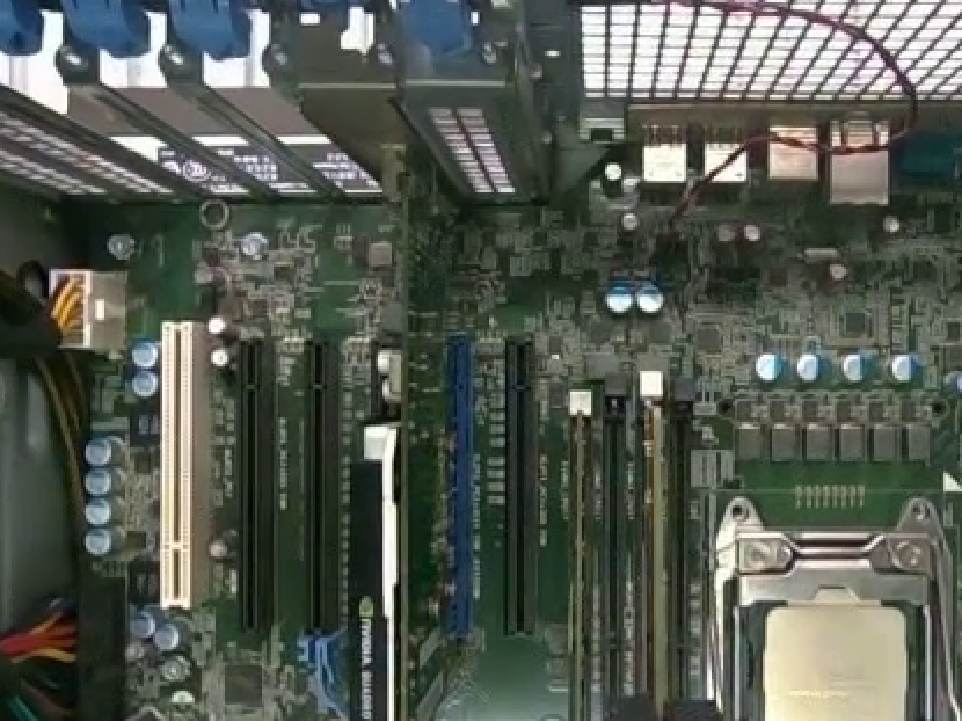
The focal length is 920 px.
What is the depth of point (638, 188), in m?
0.283
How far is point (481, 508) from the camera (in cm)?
28.4
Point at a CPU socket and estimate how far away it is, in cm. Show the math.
Position in the image: (833, 617)
Edge pixels: (717, 649), (951, 649)
Size in the image = 951 − 717 = 234 px
Physical size ≈ 7.2 cm
Depth = focal length × physical size / size in the image = 920 × 7.2 / 234 = 28.3 cm
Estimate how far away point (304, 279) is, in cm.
28.6
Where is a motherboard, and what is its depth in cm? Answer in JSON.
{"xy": [587, 453], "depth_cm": 28.2}
